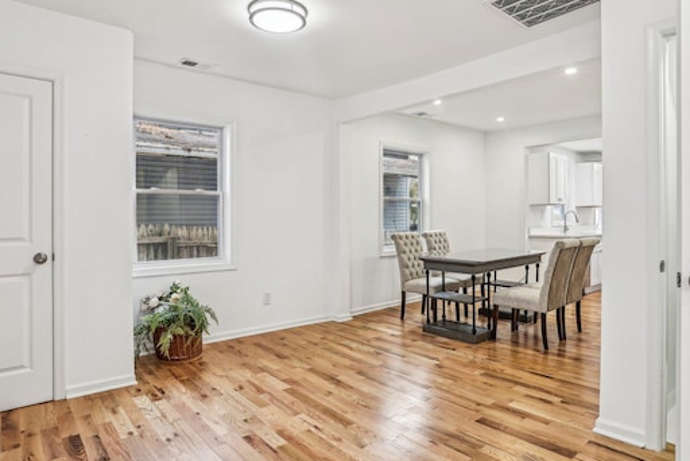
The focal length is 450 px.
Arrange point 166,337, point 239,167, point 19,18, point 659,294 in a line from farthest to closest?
point 239,167, point 166,337, point 19,18, point 659,294

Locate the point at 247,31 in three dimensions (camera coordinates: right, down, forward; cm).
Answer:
(-71, -145, 333)

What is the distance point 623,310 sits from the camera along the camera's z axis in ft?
7.82

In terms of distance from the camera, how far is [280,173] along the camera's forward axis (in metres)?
4.87

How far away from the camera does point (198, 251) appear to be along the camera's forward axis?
4475 millimetres

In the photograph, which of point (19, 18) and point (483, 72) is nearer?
point (19, 18)

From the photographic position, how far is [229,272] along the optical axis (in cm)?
452

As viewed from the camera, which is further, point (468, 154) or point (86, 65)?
point (468, 154)

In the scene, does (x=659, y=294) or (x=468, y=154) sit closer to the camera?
(x=659, y=294)

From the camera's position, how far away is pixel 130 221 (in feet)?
11.1

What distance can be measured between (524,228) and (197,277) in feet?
16.1

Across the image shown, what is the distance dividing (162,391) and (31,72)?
2.27 metres

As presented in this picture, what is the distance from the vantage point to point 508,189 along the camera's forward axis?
7.09 meters

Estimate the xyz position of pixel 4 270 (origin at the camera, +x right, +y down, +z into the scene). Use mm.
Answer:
(-2129, 247, 2954)

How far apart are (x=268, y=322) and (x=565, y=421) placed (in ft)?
9.94

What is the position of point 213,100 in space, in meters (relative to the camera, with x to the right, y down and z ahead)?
(-1.25, -1.25, 4.39)

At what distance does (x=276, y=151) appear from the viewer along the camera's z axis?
4.83 metres

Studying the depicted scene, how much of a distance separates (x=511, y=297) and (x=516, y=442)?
2.02 meters

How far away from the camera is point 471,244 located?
7.19m

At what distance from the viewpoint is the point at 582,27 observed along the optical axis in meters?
3.06

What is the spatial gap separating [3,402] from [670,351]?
403 cm

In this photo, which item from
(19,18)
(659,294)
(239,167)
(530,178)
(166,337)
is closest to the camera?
(659,294)

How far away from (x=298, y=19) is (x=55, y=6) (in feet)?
5.12
